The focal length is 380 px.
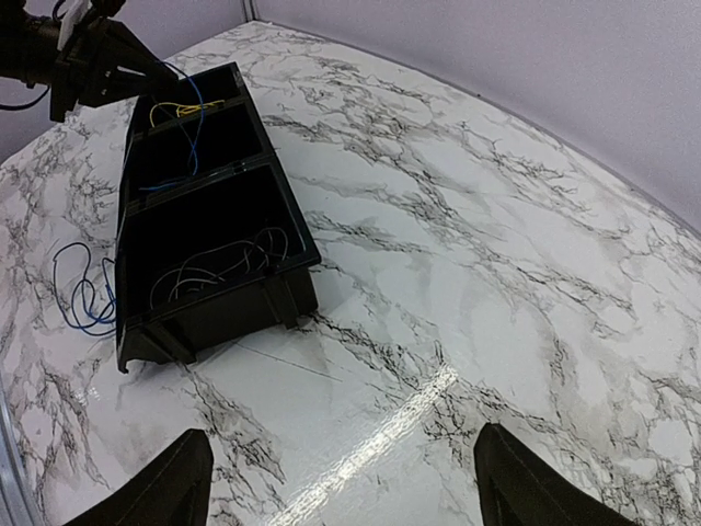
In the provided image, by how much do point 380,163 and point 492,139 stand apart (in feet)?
0.50

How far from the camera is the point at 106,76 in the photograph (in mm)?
243

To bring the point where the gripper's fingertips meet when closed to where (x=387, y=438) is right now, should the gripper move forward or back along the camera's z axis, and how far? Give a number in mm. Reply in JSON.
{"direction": "forward", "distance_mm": 150}

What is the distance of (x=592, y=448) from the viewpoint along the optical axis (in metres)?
0.22

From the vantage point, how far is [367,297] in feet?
1.03

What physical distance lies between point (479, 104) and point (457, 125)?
71 mm

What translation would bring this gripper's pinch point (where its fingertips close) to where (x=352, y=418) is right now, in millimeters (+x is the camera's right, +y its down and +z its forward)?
(7, 61, 161)

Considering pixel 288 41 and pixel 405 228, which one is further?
pixel 288 41

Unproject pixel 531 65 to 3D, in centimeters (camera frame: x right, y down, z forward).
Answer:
(25.4, -25.9, 41.4)

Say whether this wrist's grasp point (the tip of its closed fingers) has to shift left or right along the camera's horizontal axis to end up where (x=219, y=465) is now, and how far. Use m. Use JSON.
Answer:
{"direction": "left", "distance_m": 0.089}

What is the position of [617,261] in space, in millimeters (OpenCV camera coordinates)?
(278, 1, 311)

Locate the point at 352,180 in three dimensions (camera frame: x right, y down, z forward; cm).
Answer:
(1.2, -8.5, 40.0)

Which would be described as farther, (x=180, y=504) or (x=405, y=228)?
(x=405, y=228)

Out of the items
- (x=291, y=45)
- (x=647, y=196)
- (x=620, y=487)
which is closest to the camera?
(x=620, y=487)

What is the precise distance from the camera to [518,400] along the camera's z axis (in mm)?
249

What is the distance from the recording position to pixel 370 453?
0.24 meters

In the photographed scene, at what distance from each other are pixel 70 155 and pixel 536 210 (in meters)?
0.69

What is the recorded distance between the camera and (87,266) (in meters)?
0.36

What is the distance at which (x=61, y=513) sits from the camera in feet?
0.67

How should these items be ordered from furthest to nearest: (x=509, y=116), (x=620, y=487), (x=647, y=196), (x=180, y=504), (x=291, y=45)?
(x=291, y=45) → (x=509, y=116) → (x=647, y=196) → (x=620, y=487) → (x=180, y=504)

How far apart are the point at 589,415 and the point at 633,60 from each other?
0.38m

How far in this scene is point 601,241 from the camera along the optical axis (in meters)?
0.33

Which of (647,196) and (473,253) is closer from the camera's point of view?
(473,253)

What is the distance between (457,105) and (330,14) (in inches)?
14.15

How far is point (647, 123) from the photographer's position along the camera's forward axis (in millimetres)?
329

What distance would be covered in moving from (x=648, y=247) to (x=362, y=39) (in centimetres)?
58.1

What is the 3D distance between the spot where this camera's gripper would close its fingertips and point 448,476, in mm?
177
